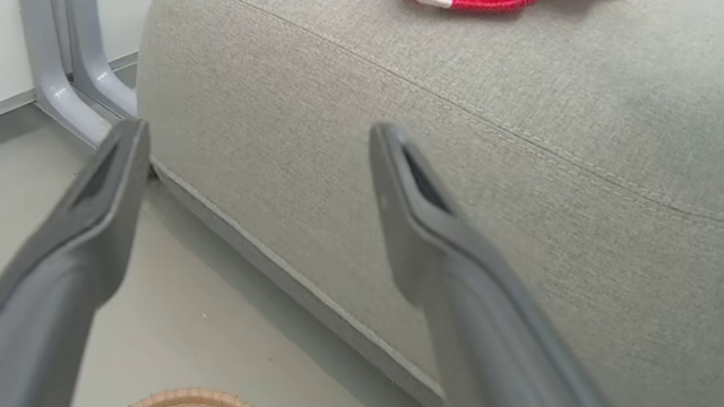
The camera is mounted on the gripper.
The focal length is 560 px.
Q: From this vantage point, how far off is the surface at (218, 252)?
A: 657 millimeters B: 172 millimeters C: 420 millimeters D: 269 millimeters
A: A: 657 millimeters
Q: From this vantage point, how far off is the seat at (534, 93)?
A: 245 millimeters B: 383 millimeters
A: B: 383 millimeters
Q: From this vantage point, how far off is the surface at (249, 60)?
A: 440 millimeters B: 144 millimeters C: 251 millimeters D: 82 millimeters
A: A: 440 millimeters
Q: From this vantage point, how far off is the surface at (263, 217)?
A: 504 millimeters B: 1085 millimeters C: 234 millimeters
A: A: 504 millimeters
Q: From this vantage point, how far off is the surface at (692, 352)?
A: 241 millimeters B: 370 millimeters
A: B: 370 millimeters
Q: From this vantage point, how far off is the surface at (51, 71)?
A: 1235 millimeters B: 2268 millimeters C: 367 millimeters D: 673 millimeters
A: D: 673 millimeters
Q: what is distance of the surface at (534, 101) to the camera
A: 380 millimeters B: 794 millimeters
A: A: 380 millimeters
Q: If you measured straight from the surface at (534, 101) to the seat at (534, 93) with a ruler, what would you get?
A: 6 millimeters.
